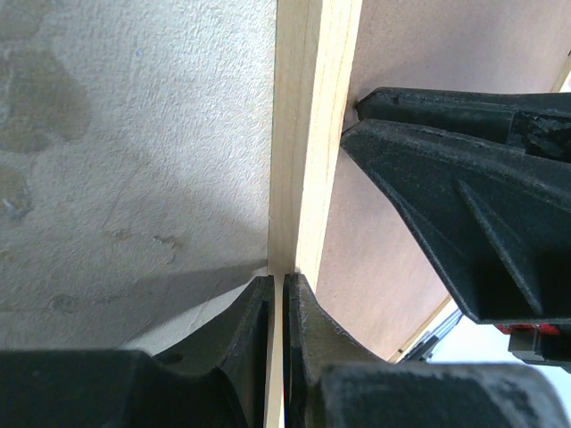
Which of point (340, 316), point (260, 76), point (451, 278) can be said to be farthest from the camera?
point (340, 316)

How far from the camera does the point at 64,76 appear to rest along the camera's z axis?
0.071 metres

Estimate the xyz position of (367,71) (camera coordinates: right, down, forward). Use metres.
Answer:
(0.027, -0.047, 0.126)

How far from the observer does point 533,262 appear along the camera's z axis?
0.110 meters

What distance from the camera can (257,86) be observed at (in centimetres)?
10.3

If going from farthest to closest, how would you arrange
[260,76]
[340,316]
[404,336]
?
1. [404,336]
2. [340,316]
3. [260,76]

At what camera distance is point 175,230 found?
0.109 meters

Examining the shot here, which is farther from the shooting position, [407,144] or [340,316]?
[340,316]

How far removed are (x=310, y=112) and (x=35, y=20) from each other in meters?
0.063

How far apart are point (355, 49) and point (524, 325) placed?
103mm

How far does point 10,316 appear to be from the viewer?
8.8 centimetres

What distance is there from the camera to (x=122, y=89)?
0.260 ft

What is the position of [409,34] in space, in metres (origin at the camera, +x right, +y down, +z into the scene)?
(0.043, -0.062, 0.131)

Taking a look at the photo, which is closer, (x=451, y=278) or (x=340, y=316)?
(x=451, y=278)

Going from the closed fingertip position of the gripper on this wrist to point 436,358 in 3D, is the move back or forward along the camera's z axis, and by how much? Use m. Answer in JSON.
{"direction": "forward", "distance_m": 0.679}

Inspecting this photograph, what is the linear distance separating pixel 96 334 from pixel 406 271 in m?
0.222

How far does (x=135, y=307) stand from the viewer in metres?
0.113

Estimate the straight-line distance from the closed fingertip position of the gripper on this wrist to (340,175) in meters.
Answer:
0.048

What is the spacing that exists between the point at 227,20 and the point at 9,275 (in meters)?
0.073

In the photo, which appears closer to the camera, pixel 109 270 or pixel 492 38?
pixel 109 270

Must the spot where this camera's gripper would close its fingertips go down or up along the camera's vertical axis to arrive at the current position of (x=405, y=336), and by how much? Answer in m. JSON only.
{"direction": "down", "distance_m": 0.111}

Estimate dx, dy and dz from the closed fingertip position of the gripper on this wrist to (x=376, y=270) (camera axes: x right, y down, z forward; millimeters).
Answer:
(58, 8, 86)

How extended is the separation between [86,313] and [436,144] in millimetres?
103

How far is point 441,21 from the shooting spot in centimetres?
14.0

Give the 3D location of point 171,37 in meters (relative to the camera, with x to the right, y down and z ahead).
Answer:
(-0.024, -0.037, 0.081)

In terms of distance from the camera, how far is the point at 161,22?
0.078 metres

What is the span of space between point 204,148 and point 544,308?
107 mm
